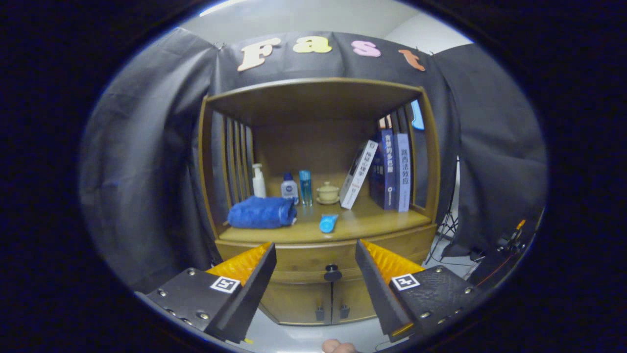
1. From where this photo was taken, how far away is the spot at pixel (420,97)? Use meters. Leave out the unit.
0.320
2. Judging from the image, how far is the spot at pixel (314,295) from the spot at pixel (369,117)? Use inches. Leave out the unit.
29.8
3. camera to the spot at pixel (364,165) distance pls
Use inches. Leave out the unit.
18.9
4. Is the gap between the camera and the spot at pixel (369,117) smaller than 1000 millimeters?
Yes
